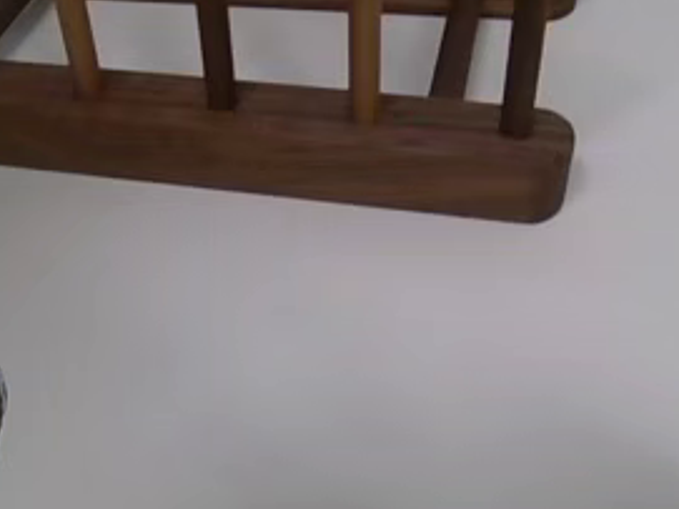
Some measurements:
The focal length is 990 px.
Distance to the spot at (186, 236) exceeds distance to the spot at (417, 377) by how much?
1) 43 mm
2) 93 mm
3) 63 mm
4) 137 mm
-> 1)
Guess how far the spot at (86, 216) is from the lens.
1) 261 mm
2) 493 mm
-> 1)
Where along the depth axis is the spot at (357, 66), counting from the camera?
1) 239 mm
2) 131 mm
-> 1)
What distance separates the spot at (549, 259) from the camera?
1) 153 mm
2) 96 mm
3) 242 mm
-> 3)
